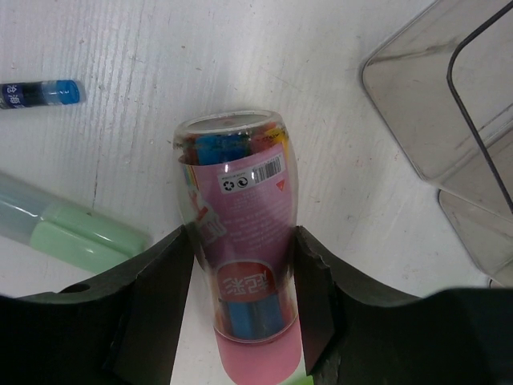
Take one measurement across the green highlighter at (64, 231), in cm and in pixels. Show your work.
Physical size ~ 2.4 cm
Edges: (54, 256), (76, 205)
Size in pixels = sqrt((76 - 54)**2 + (256 - 205)**2) = 56 px
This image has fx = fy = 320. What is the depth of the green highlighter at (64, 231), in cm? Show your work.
Distance from the camera = focal length * physical size / size in pixels = 320 * 2.4 / 56 = 13.7 cm
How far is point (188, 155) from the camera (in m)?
0.11
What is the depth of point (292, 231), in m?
0.13
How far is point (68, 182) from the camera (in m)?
0.14
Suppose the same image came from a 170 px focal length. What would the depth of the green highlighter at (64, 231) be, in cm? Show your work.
Distance from the camera = focal length * physical size / size in pixels = 170 * 2.4 / 56 = 7.3 cm
